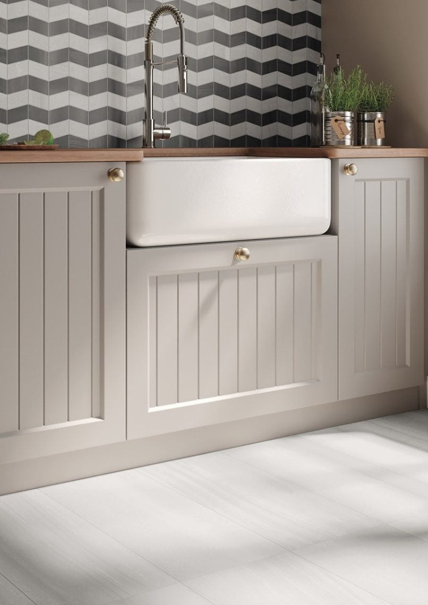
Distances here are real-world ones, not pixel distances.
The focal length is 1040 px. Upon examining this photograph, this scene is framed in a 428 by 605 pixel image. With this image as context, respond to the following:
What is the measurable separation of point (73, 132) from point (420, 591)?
2.03 metres

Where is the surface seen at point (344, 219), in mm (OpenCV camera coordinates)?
(442, -279, 3521)

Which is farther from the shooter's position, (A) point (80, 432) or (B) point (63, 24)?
(B) point (63, 24)

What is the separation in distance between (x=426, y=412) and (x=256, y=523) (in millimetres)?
1345

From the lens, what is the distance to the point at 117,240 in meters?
2.97

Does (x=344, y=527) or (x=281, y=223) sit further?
(x=281, y=223)

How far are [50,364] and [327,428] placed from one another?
1.14 meters

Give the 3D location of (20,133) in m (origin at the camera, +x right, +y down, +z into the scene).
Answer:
(-0.65, -0.57, 3.48)

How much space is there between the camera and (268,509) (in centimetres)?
277

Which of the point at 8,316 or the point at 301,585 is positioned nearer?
the point at 301,585

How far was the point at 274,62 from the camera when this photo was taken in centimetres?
411

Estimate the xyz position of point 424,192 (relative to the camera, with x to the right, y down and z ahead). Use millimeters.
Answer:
(758, -395, 3760)

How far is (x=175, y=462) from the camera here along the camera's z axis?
3209 mm

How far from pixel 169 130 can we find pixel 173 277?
831 millimetres

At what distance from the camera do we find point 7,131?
346cm

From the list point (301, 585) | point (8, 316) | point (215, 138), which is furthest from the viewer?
point (215, 138)

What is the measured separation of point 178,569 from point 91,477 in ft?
2.50

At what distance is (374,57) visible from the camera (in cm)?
396

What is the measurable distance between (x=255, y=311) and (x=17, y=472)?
36.3 inches

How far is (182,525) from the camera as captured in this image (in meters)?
2.65

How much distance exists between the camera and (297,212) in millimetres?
3341

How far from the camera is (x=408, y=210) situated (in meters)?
3.72

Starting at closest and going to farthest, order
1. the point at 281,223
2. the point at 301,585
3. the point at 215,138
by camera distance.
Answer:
the point at 301,585
the point at 281,223
the point at 215,138
